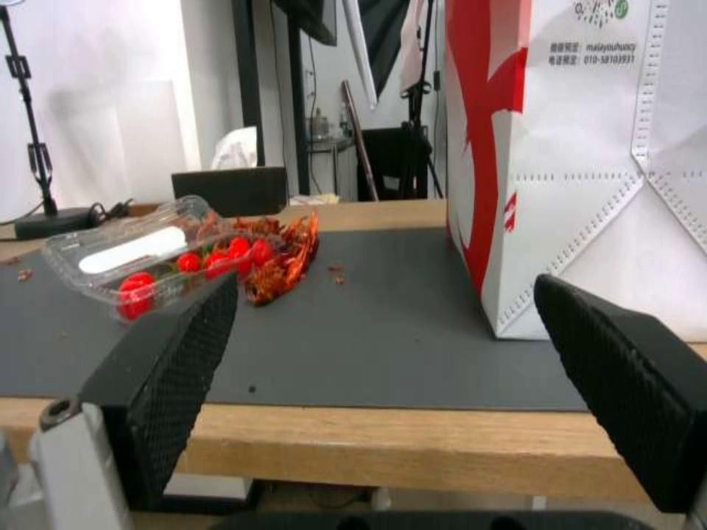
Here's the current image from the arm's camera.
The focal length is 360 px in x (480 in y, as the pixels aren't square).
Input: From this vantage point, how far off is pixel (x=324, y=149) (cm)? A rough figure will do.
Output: About 192 cm from the camera.
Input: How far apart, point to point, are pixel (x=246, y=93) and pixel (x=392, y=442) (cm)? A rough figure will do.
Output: approx 93 cm
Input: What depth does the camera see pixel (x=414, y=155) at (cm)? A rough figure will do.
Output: 223 cm.
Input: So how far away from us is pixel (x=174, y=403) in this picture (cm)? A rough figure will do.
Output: Around 8 cm.
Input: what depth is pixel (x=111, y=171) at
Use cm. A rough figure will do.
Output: About 92 cm from the camera.
